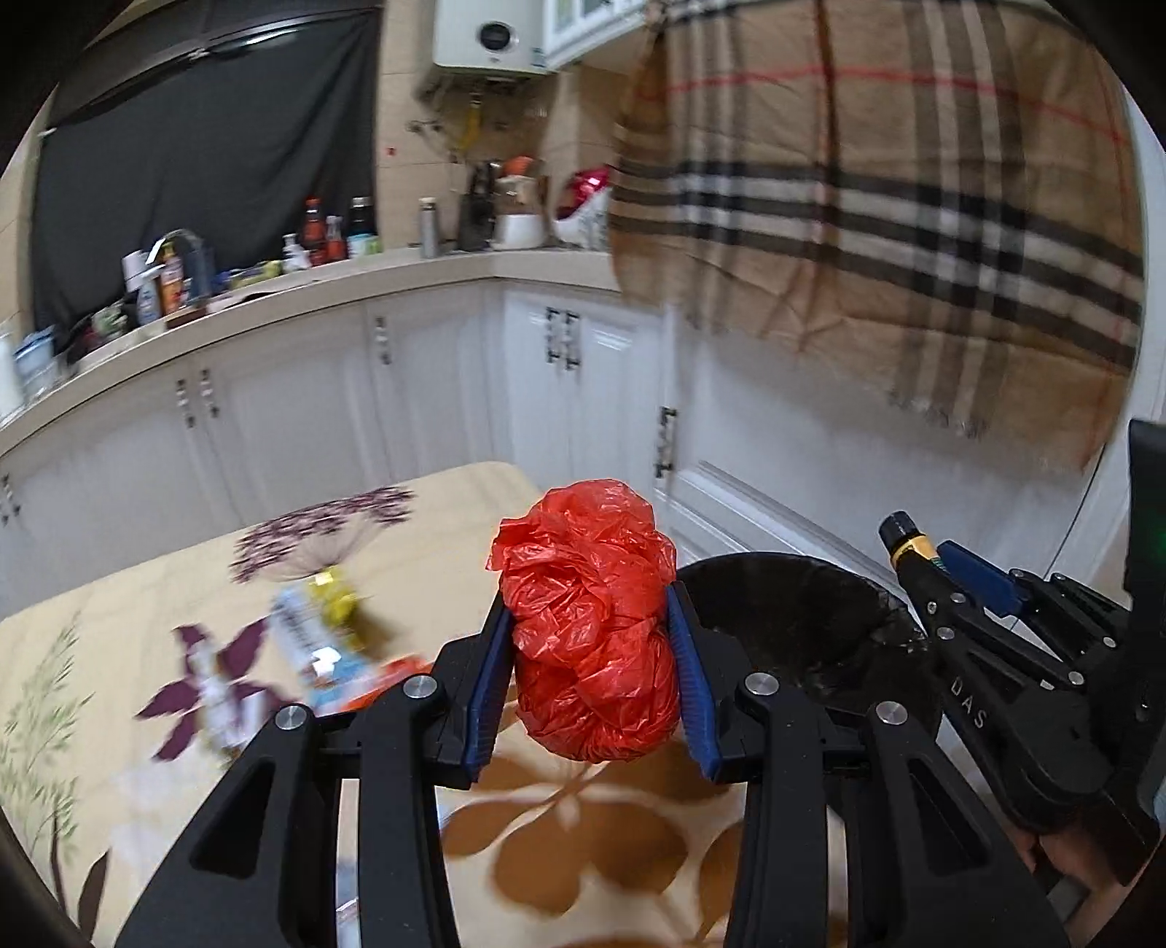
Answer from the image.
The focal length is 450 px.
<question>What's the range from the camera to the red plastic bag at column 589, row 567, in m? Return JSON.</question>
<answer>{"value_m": 0.112}</answer>
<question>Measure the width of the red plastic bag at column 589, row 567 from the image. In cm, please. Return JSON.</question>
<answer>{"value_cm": 3.9}</answer>
